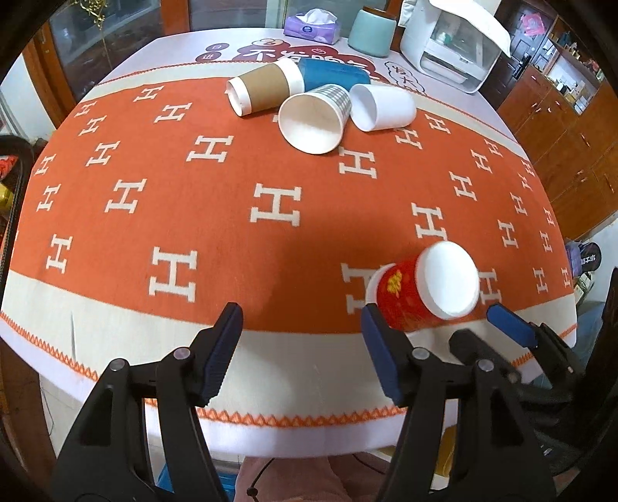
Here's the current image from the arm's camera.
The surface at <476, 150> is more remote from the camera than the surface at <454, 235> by 9.7cm.
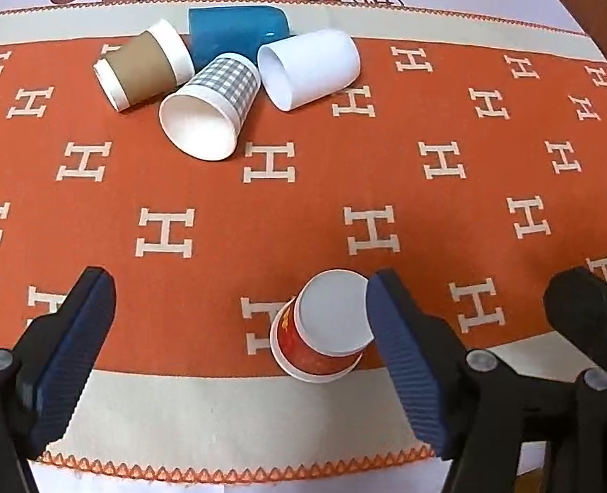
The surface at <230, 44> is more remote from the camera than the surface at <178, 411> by 10.0cm.
